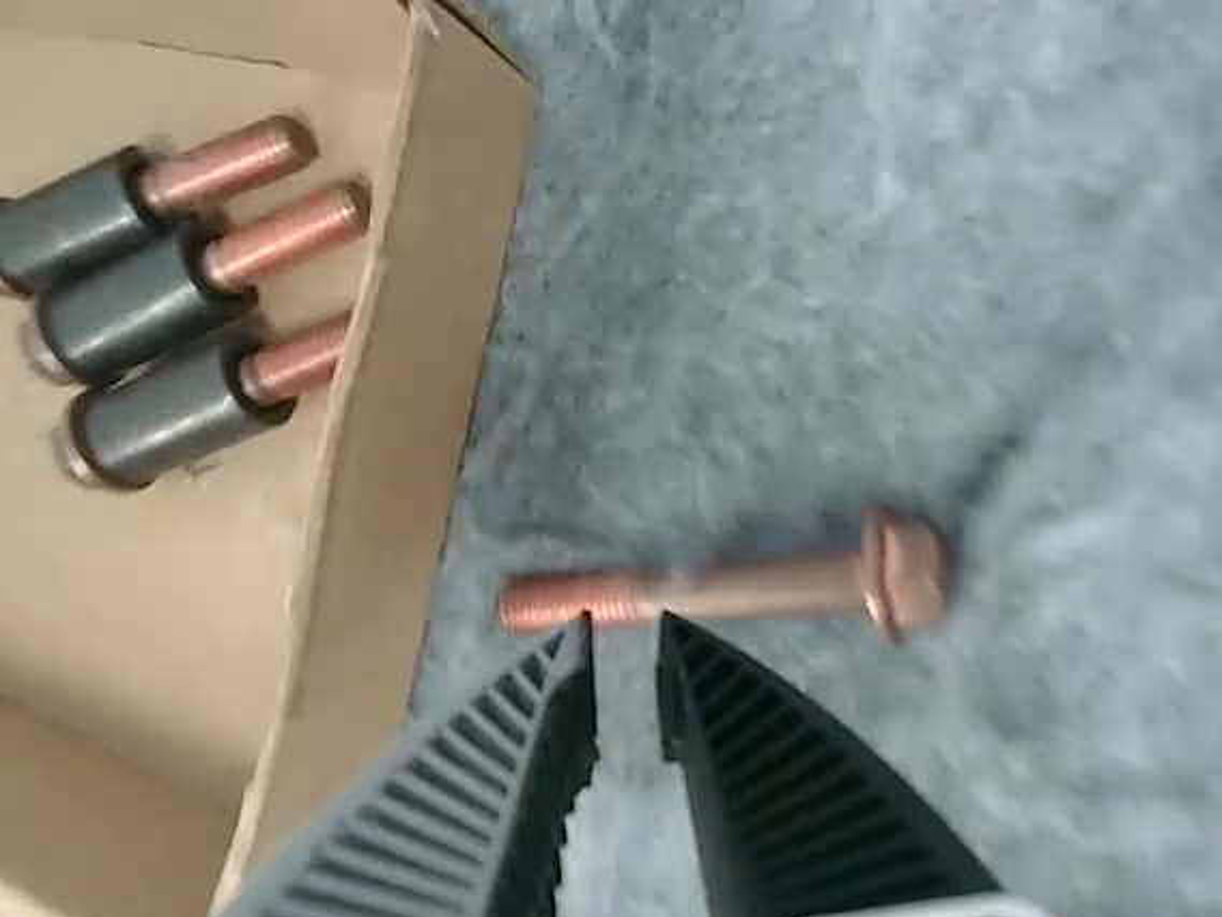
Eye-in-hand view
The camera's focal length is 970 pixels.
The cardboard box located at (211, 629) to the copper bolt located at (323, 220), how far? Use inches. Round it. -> 4
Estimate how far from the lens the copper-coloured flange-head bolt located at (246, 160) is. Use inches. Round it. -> 8
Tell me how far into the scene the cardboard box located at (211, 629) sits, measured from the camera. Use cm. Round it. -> 22
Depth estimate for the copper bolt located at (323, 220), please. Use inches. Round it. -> 7
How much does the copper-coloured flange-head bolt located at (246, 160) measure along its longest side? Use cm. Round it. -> 4
